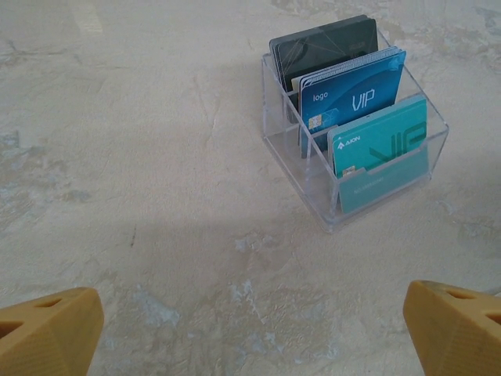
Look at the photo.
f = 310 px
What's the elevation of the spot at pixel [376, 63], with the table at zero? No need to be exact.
approximately 7 cm
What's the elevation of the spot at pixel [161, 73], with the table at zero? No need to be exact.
approximately 0 cm
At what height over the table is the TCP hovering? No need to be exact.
approximately 10 cm
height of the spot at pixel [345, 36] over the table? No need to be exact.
approximately 7 cm
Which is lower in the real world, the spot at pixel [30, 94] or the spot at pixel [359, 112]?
the spot at pixel [30, 94]
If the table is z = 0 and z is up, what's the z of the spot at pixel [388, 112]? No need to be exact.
approximately 5 cm
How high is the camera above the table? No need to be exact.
approximately 20 cm
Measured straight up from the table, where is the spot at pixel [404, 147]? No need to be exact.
approximately 3 cm
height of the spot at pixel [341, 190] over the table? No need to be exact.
approximately 3 cm
